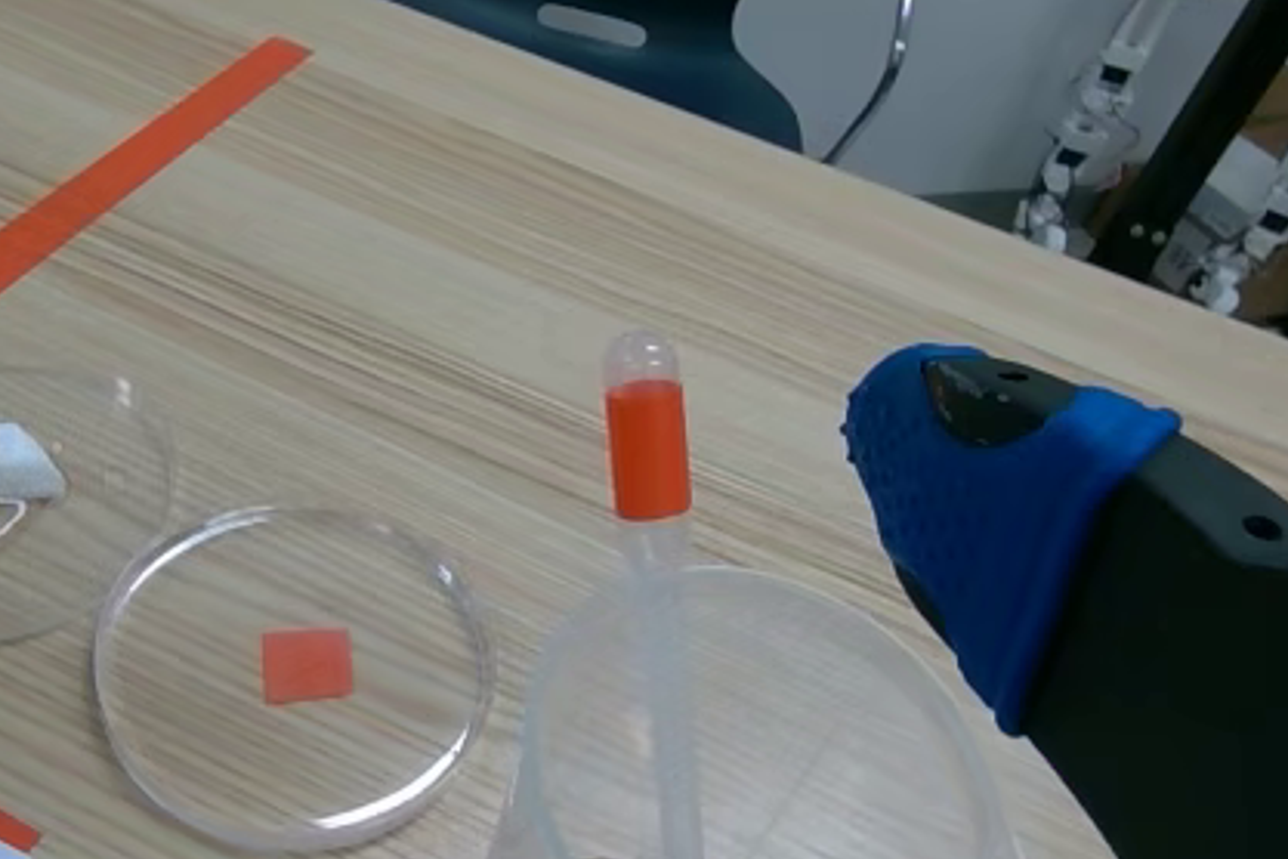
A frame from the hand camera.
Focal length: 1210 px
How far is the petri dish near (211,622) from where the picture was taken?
It's roughly 29.0 cm from the lens.
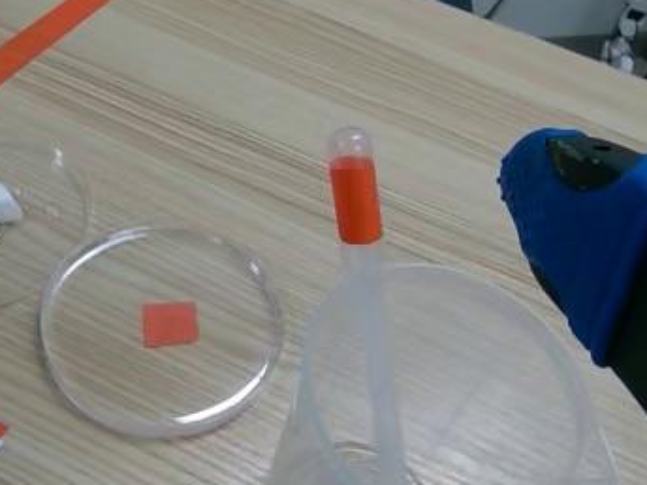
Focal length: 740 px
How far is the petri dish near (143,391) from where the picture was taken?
It's roughly 26.4 cm from the lens.
